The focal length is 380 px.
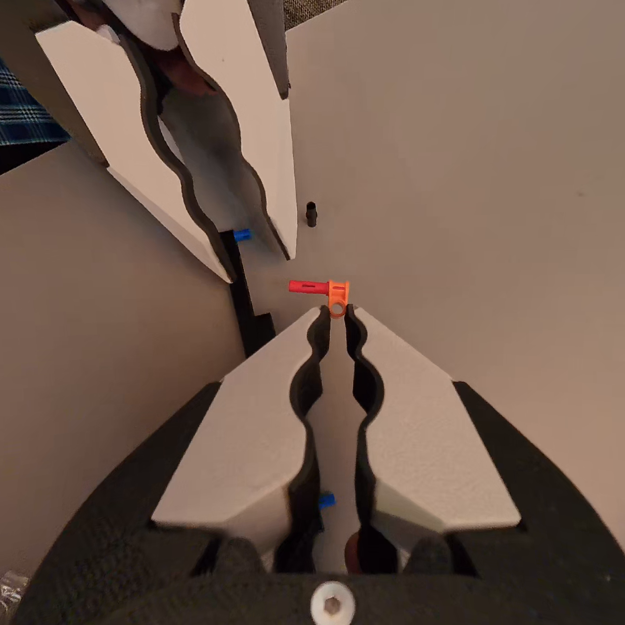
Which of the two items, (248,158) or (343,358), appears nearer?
(248,158)

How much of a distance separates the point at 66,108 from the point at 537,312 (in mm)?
220

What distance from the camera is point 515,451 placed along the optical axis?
0.235 feet

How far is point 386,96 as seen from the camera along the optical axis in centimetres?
23.2

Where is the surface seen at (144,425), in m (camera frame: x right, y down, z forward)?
(-0.078, 0.055, 0.178)

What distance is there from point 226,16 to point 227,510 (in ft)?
0.50

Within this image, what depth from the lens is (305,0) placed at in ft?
4.05

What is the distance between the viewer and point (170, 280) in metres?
0.20

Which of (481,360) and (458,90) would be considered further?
(458,90)

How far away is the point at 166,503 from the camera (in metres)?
0.07

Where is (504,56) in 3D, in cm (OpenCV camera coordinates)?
(11.9, -15.5, 24.0)

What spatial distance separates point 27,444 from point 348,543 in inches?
6.04

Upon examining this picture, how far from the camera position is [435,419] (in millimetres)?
81

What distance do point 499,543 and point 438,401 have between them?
0.111 feet

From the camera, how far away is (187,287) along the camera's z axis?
199 millimetres

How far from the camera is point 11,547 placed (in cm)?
16.3

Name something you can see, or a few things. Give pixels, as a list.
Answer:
- orange connector (338,298)

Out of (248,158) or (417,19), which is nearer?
(248,158)
